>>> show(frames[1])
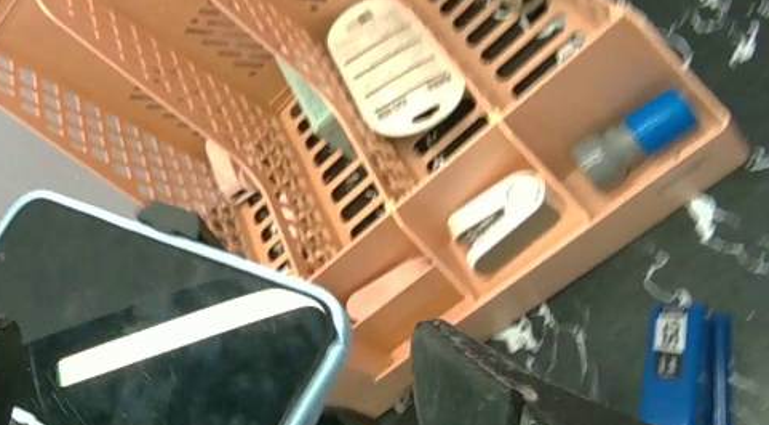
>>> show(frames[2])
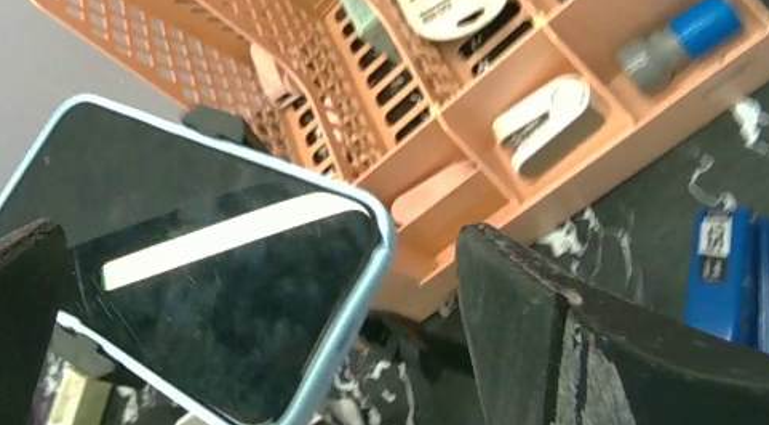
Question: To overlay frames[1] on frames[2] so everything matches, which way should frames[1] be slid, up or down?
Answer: Up

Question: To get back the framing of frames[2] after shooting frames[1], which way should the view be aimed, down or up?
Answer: Down

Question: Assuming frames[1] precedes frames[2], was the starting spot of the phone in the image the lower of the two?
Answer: Yes

